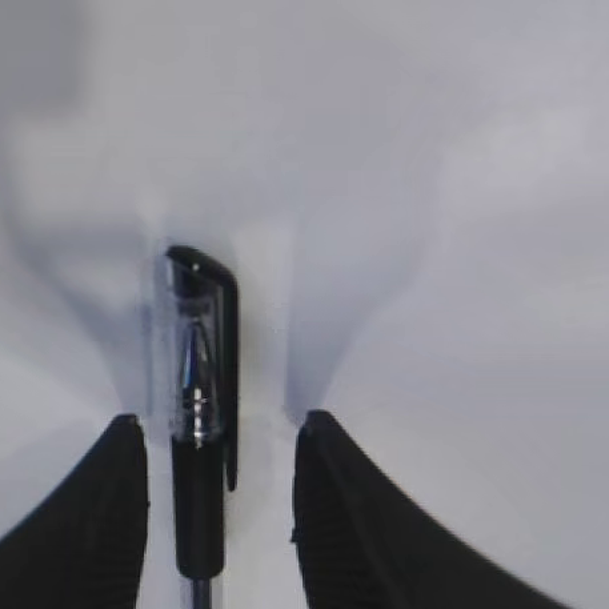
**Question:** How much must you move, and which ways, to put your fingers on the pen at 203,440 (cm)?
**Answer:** left 0.2 centimetres, down 0.4 centimetres and forward 0.3 centimetres

